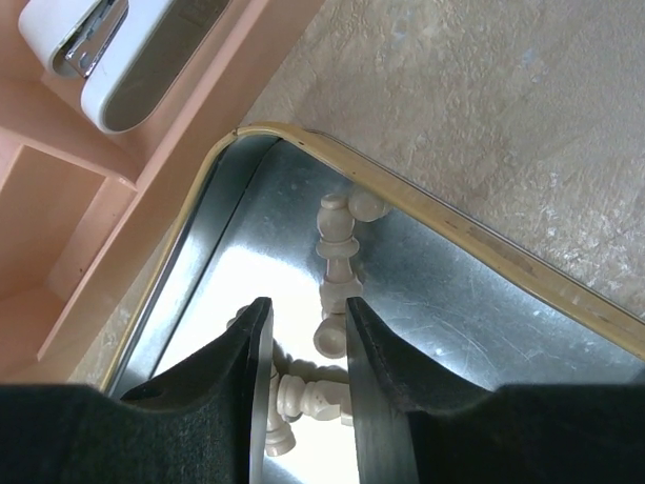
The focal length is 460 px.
Is the white stapler inside 6 centimeters of the manipulator's finger tips? (Y/N) N
